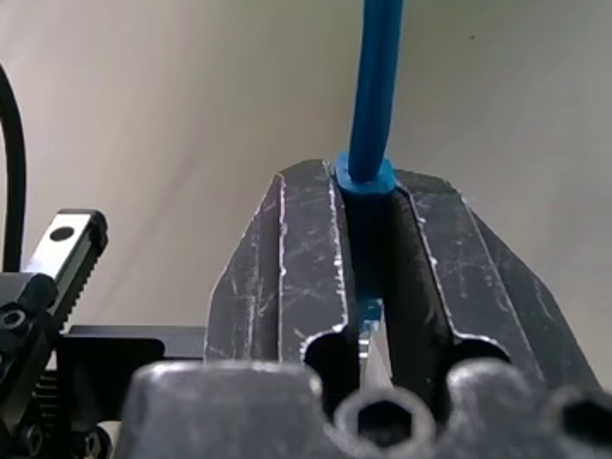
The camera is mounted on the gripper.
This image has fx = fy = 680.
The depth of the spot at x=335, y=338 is 63 mm.
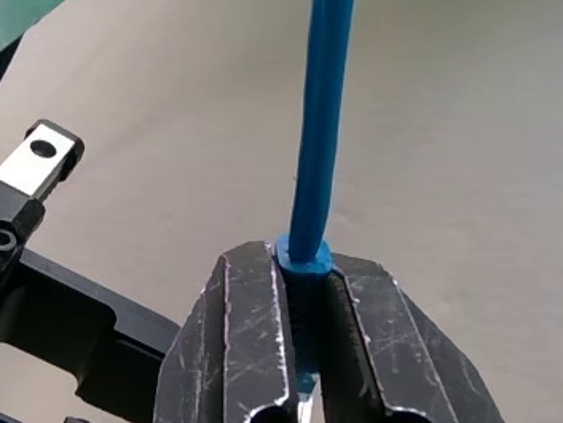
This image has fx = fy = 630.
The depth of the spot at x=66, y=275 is 120 mm.
